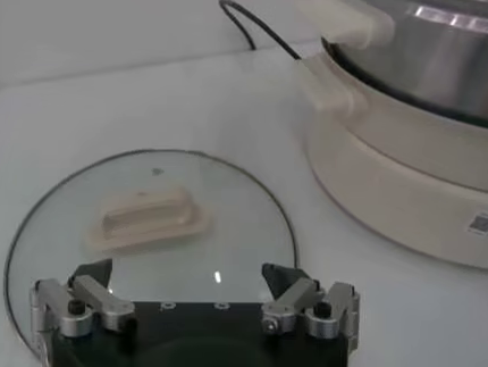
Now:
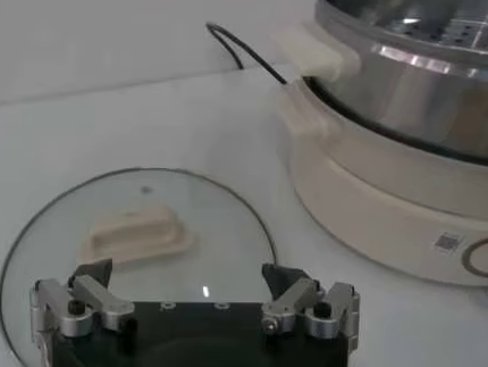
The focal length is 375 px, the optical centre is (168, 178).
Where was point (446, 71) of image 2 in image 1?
out of view
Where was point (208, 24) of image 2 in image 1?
[221, 0]
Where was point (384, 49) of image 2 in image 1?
[420, 10]
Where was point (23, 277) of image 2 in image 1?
[30, 259]
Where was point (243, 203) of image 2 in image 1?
[259, 185]
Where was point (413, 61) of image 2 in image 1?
[453, 22]
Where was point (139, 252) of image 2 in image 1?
[151, 234]
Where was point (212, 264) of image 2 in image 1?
[228, 246]
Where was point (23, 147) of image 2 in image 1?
[29, 128]
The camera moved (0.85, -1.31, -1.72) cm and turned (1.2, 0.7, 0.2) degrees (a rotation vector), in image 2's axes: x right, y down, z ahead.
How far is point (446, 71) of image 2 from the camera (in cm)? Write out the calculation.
In image 1: out of view, so can't triangulate
Estimated depth ≈ 23.4 cm
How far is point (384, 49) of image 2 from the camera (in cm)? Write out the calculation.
In image 1: (420, 10)
Lens distortion: small
With the camera's turn undone = (420, 10) rotated by (-1.2, -0.7, -0.2) degrees = (411, 20)
Shift in y = 20 - 49 = -29 px
Pixels from centre = 20 - 178 = -158 px
Depth = (focal length · move down - pixels from centre · move ahead) / shift = (375 · (-1.31) - (-158) · (-1.72)) / (-29) = (-491.25 - 271.76) / (-29) = -763.01 / (-29) = 26.3 cm
